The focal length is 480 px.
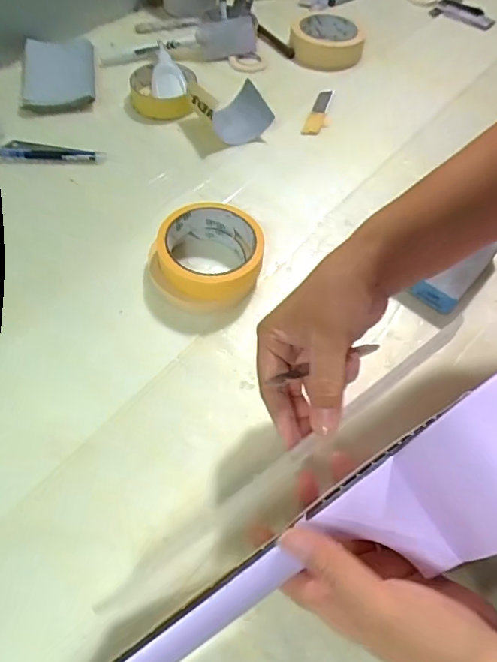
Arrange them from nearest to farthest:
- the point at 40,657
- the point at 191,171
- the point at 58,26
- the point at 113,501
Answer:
the point at 40,657, the point at 113,501, the point at 191,171, the point at 58,26

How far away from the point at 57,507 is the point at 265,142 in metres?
0.43

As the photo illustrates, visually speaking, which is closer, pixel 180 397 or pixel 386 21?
pixel 180 397

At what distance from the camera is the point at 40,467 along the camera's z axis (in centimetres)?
35.0

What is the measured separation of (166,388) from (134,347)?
4.7 centimetres

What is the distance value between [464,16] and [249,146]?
43.5 centimetres

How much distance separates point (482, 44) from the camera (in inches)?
26.97

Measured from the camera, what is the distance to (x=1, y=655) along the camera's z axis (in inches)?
11.33

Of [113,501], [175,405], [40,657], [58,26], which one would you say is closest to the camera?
[40,657]

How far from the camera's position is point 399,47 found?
67.9 cm

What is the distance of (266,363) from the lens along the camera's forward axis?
306 mm

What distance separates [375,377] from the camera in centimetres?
41.0

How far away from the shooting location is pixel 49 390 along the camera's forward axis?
0.39 m

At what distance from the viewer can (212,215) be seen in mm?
453

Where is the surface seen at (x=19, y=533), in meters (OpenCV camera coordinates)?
(-0.153, 0.136, 0.324)

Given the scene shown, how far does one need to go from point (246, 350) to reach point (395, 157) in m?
0.32

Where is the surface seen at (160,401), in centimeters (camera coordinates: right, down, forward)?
(-7.0, 5.6, 38.2)

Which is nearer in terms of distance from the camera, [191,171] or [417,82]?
[191,171]

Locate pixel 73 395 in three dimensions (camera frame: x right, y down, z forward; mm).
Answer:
(-140, 51, 387)

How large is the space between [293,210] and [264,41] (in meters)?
0.31

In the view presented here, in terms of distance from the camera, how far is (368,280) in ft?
0.95

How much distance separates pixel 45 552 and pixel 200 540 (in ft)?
0.33

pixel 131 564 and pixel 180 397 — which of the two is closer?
pixel 131 564
